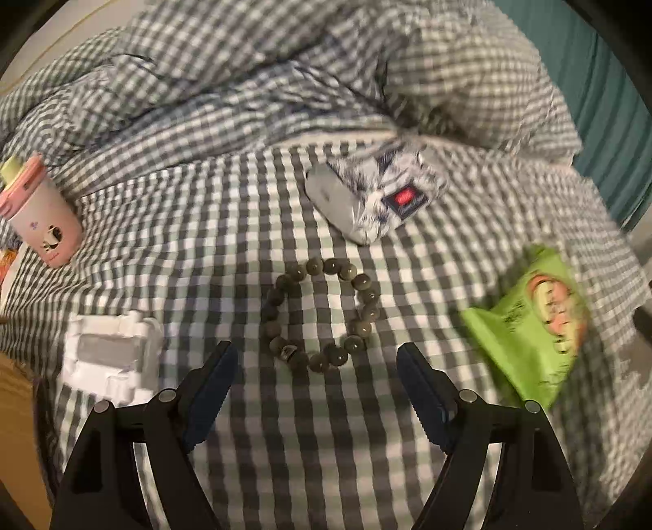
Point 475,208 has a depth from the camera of 0.210 metres.
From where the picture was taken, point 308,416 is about 0.126 metres away.
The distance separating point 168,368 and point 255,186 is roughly 0.179 metres.
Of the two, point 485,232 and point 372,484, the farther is point 485,232.
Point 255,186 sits 0.229 metres from the camera.
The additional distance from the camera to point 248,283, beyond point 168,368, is 0.036 metres.
